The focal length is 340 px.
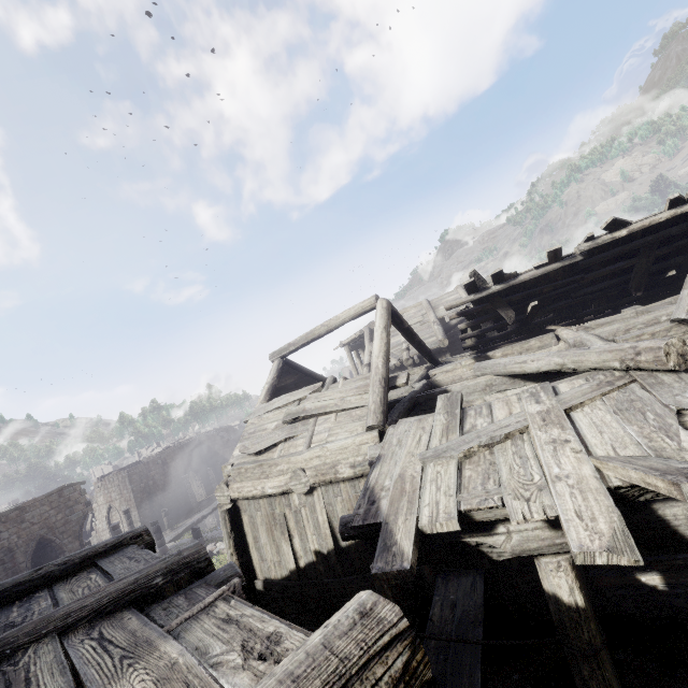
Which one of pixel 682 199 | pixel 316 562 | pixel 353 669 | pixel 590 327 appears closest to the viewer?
pixel 353 669

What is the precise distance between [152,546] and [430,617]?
4.70m

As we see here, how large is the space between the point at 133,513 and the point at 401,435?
36.8m

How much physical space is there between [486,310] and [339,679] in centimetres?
1193

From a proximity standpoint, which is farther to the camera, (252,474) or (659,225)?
(659,225)

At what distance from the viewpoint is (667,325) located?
708cm

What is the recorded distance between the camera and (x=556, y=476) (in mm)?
3768

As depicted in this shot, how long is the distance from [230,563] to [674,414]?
506cm

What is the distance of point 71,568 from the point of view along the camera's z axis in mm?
4043

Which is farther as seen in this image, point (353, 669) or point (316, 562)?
point (316, 562)

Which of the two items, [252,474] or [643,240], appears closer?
[252,474]

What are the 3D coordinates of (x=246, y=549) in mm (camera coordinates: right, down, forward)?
(-2508, 5306, 8867)

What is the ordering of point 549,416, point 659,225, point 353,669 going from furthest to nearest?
1. point 659,225
2. point 549,416
3. point 353,669

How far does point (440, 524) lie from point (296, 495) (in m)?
4.90

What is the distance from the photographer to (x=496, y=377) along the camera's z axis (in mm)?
8336

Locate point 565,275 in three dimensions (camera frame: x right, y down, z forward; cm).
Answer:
(688, -212, 1066)

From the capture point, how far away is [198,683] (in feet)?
5.23

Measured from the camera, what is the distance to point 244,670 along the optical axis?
1621 millimetres

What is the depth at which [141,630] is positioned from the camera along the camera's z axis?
2.15 m

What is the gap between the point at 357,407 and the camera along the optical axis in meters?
8.31

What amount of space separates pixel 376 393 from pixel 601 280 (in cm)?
865

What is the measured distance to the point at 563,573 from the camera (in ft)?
12.8

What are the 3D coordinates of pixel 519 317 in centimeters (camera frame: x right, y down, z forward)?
(623, -93, 1220)
